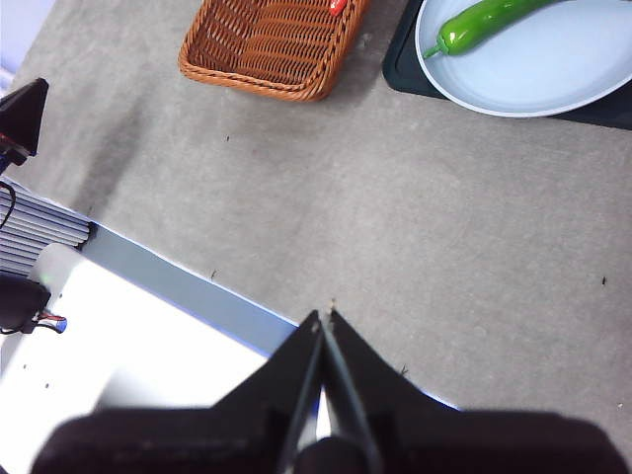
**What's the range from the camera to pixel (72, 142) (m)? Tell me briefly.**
From the viewpoint of this photo, pixel (72, 142) is 0.623 m away.

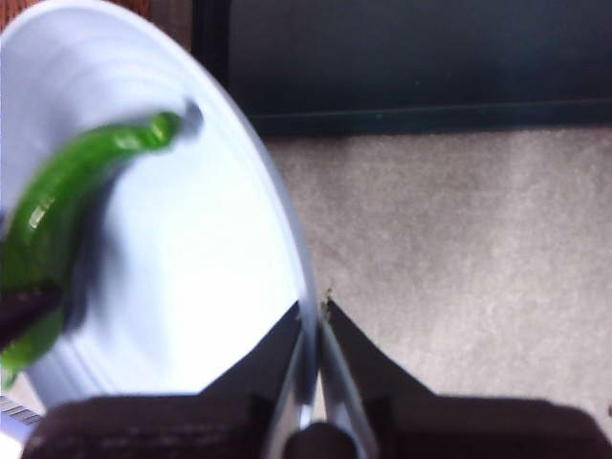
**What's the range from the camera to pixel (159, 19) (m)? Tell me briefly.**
From the viewpoint of this photo, pixel (159, 19) is 0.298 m away.

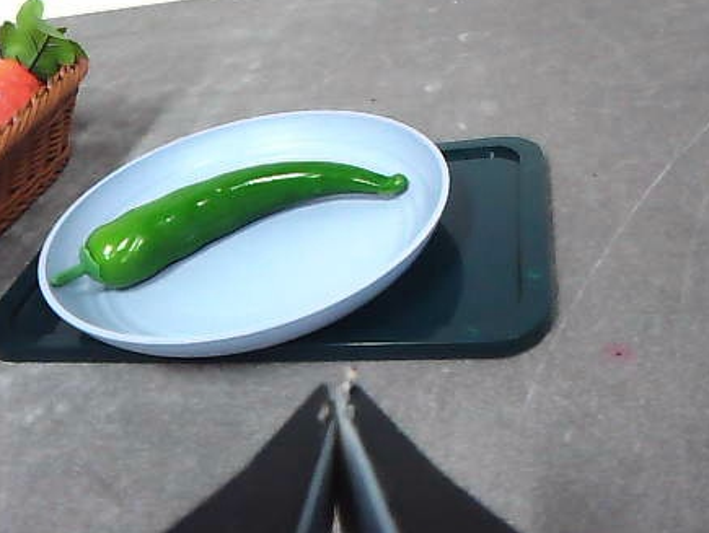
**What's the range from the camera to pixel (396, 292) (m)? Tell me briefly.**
From the viewpoint of this photo, pixel (396, 292) is 0.325 m away.

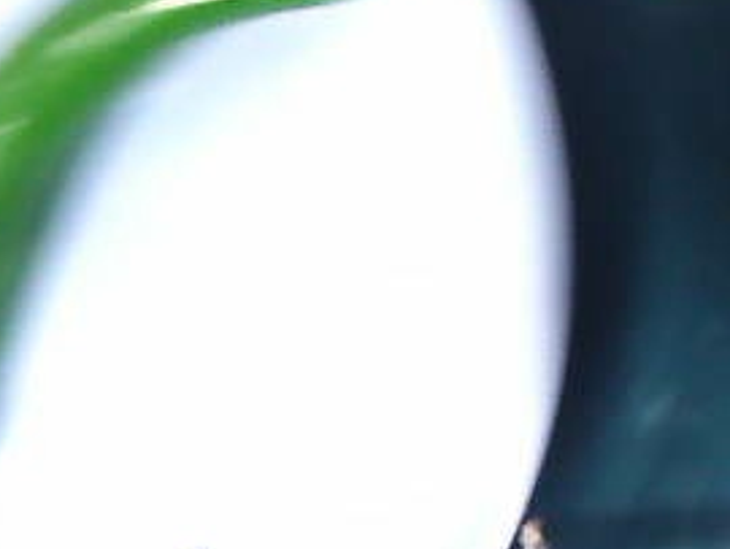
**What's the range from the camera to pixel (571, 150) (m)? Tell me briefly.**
From the viewpoint of this photo, pixel (571, 150) is 0.193 m away.

